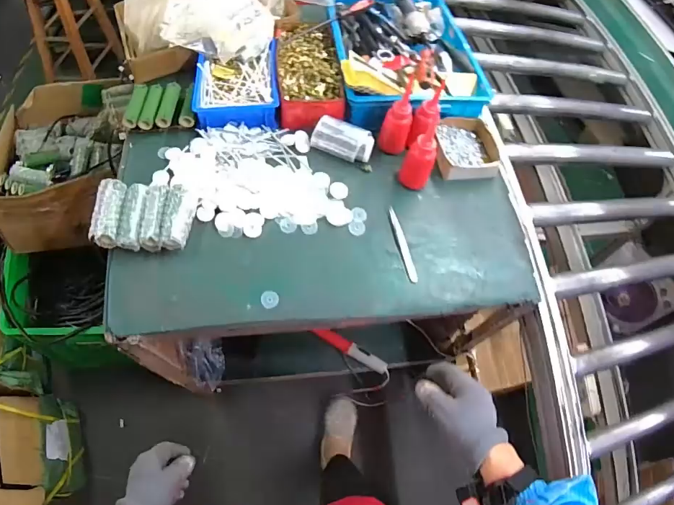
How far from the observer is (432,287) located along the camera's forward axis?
669 millimetres

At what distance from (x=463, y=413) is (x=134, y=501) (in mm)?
390

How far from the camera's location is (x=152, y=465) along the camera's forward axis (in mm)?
466

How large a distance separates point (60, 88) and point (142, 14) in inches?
16.35

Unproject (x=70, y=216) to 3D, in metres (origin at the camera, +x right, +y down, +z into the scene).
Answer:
(-0.650, -0.087, 0.940)

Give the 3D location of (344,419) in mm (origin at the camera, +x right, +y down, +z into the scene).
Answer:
(24, 482, 1216)

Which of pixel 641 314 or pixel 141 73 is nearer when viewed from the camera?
pixel 141 73

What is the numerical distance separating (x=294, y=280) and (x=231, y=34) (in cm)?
47.8

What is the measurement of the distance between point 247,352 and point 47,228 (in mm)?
596

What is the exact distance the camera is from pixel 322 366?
3.435 feet

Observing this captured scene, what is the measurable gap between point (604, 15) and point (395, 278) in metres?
1.52

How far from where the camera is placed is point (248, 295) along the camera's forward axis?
631 millimetres

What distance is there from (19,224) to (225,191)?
637 millimetres

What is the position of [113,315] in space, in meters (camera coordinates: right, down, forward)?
(-0.330, 0.094, 0.592)

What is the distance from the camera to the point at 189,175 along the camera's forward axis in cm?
68.8

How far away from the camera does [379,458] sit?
134.0cm

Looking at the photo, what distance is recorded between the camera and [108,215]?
60.9 cm

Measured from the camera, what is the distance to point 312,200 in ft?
2.33

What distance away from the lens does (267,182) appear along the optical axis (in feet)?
2.32
